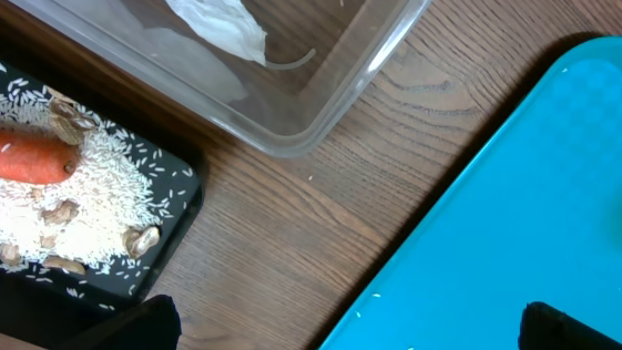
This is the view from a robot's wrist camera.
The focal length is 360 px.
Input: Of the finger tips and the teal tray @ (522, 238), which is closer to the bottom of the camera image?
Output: the finger tips
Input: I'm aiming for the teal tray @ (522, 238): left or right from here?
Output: right
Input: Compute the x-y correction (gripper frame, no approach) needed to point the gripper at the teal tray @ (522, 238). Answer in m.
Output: right by 0.146, down by 0.100
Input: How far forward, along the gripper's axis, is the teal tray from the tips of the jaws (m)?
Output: 0.184
